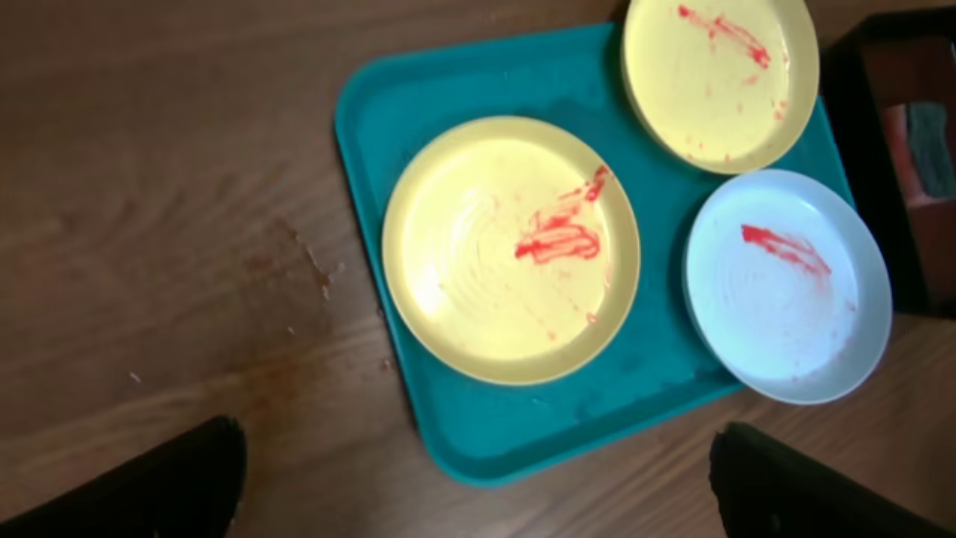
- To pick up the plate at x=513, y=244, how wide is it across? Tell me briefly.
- I'd say 0.187 meters.
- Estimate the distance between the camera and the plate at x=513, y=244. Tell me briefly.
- Somewhere near 0.354 meters.
